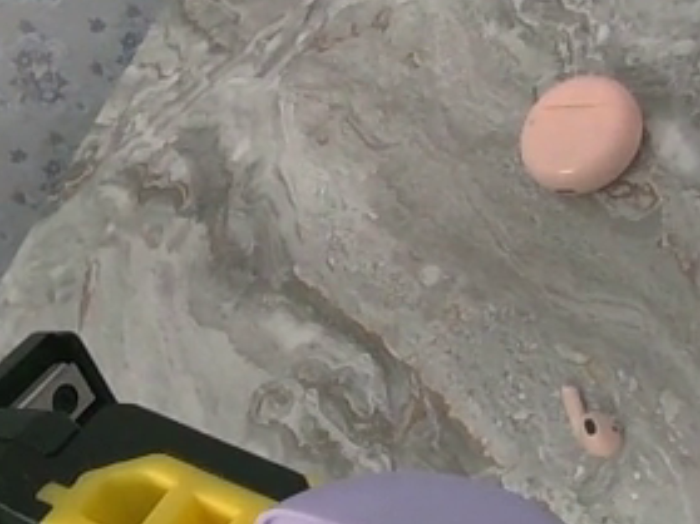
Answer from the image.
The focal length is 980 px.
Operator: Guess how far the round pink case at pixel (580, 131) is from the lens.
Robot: 38.5cm
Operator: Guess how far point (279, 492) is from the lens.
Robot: 14.2cm
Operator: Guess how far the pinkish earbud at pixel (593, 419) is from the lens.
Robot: 34.0cm
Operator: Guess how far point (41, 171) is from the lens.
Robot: 74.1cm
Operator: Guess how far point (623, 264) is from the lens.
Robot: 37.3cm
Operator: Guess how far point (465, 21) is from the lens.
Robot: 48.4cm
